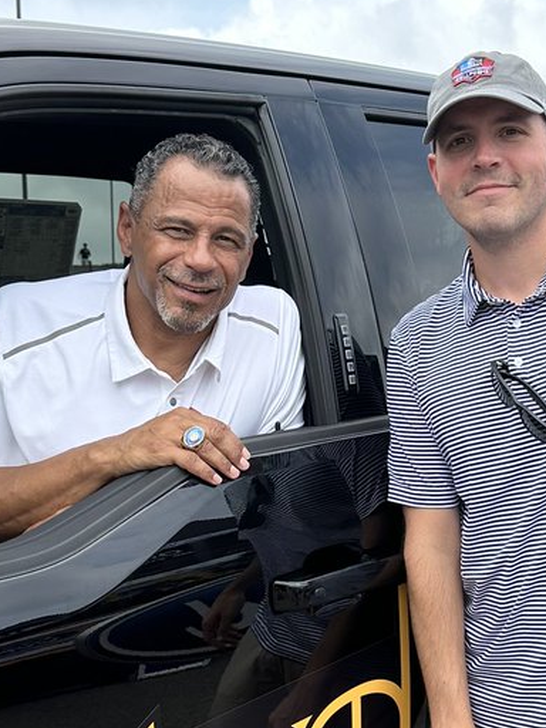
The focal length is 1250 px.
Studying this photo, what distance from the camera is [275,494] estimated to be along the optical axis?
188 centimetres

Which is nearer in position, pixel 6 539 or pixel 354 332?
pixel 6 539

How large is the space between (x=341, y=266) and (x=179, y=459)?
0.60 metres

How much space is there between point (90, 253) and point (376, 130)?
81 cm

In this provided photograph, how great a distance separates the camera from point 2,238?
2863mm

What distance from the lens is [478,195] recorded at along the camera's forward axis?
1888mm

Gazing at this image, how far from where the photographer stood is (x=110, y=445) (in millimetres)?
1838

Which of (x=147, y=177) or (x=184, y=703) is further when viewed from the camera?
(x=147, y=177)

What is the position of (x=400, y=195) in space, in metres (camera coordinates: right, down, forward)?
(0.24, -0.32, 2.42)

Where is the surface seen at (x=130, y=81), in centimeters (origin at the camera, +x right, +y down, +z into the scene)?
(-21, -42, 195)

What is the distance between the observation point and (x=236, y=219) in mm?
2142

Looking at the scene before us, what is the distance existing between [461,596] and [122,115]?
0.91 meters

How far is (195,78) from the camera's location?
2065 mm

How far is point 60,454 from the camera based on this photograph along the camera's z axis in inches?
75.2

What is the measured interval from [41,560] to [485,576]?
675 mm

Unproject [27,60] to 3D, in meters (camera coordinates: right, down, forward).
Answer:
(-0.34, -0.42, 1.81)

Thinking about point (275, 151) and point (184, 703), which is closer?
point (184, 703)

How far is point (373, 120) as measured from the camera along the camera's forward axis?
7.93ft

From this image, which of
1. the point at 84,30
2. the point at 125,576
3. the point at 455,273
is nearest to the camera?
the point at 125,576

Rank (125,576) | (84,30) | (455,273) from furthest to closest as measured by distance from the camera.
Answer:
(455,273) > (84,30) > (125,576)

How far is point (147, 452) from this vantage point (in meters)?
1.79

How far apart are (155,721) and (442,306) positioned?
782 mm

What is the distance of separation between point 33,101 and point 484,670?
1074mm
